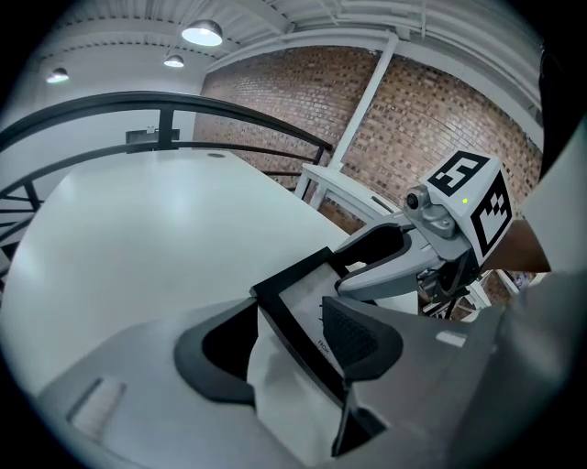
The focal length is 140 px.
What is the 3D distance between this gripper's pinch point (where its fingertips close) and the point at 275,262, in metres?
0.078

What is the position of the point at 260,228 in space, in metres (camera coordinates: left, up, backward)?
(0.054, 0.006, -0.224)

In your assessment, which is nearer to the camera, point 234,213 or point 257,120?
point 234,213

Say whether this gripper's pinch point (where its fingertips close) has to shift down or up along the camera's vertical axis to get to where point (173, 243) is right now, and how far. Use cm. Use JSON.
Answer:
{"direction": "up", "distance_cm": 4.0}

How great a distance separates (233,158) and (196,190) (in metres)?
0.303

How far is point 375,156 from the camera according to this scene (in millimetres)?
1234

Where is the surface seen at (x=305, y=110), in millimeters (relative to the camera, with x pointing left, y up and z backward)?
(-159, 1639, -1496)

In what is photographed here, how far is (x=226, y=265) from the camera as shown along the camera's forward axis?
150 mm

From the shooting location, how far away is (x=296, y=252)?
0.210 m

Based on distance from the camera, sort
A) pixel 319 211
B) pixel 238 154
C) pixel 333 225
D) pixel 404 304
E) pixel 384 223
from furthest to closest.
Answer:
1. pixel 238 154
2. pixel 319 211
3. pixel 333 225
4. pixel 404 304
5. pixel 384 223

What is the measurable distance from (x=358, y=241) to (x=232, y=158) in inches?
21.04

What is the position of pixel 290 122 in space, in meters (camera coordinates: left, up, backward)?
(0.053, 1.590, -1.685)

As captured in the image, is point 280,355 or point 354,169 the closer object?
point 280,355

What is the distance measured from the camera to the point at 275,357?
0.093m

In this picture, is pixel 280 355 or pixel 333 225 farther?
pixel 333 225

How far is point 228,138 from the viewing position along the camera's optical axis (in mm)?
2597

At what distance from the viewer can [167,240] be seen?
0.139 metres

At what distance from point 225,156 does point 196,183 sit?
28.1cm

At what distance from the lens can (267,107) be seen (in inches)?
71.05

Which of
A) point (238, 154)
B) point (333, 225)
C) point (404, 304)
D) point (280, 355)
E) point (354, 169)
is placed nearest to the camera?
point (280, 355)

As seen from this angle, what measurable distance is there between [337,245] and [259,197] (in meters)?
0.197

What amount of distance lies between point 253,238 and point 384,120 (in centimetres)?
174.6

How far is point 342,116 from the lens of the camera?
4.200ft

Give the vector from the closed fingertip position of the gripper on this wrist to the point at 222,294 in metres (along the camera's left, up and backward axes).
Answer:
(0.080, -0.009, -0.013)

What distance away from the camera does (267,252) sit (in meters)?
0.190

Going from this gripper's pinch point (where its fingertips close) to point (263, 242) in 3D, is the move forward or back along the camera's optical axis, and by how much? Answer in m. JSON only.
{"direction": "forward", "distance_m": 0.092}

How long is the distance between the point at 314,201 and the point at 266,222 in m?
1.442
